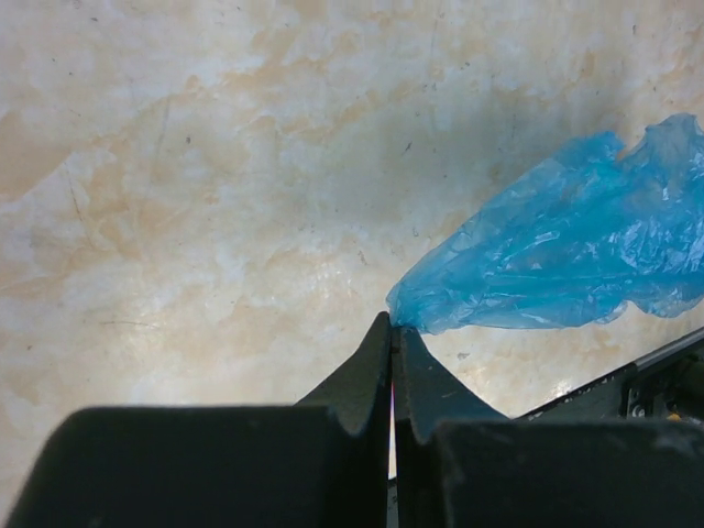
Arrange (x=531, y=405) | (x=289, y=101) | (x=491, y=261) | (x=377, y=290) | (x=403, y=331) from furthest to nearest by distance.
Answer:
1. (x=531, y=405)
2. (x=377, y=290)
3. (x=289, y=101)
4. (x=491, y=261)
5. (x=403, y=331)

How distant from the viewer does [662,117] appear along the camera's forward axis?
384 millimetres

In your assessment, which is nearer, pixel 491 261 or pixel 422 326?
pixel 422 326

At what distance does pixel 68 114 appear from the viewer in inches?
8.12

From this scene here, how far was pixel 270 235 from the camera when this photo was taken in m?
0.257

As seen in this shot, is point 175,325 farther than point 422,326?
Yes

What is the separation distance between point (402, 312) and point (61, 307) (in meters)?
0.167

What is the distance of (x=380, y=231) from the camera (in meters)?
0.287

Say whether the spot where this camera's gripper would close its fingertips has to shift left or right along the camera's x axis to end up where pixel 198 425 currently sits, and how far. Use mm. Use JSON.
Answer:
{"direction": "left", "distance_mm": 24}

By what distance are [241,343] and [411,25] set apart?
20.0 centimetres

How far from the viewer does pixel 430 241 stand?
1.002 ft

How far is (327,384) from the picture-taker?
0.303ft

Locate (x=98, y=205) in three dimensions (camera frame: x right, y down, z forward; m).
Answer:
(-0.111, -0.026, 0.219)

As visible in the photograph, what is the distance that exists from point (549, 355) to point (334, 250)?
228 mm

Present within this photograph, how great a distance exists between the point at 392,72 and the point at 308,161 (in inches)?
2.76

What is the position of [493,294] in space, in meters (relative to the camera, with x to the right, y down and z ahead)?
(0.047, 0.010, 0.153)

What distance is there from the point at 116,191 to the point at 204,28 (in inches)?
3.29

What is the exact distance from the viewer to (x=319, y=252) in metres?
0.273

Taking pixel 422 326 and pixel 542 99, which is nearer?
pixel 422 326

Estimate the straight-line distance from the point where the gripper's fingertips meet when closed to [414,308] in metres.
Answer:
0.013

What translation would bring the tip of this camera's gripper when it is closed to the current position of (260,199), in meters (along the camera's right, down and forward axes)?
(-0.060, -0.052, 0.102)

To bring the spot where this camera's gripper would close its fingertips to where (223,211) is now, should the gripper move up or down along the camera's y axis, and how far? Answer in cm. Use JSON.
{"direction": "up", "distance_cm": 4.5}

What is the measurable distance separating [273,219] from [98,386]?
11.6 cm

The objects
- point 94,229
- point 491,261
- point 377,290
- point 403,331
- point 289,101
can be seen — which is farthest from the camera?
point 377,290

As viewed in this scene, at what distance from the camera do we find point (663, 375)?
1.542 ft

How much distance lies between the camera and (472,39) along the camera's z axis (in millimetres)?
283

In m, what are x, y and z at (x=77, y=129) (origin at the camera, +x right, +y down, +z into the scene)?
(-0.115, -0.057, 0.209)
